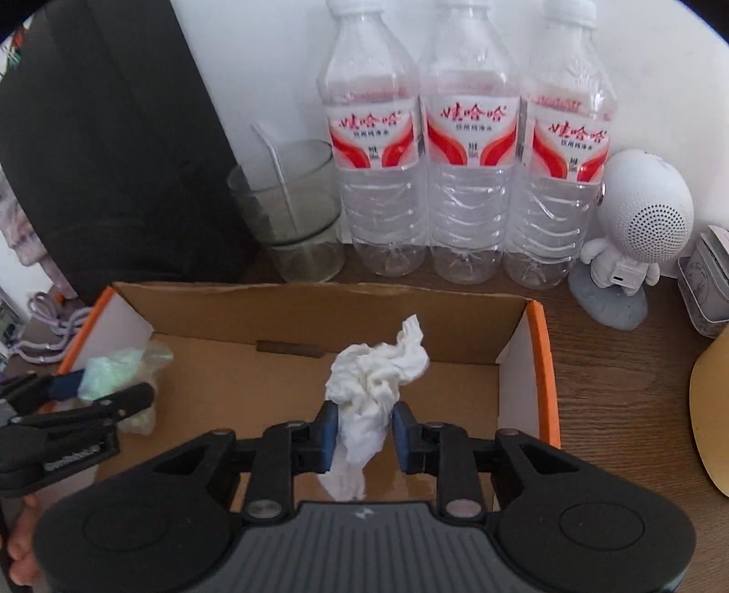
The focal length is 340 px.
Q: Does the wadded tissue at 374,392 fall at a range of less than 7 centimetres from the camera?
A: No.
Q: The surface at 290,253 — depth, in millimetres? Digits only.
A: 260
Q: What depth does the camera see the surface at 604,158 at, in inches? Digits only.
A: 6.0
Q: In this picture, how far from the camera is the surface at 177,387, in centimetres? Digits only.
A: 24.7
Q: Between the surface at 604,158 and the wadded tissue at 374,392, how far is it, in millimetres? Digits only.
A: 197
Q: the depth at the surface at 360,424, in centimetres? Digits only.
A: 12.5
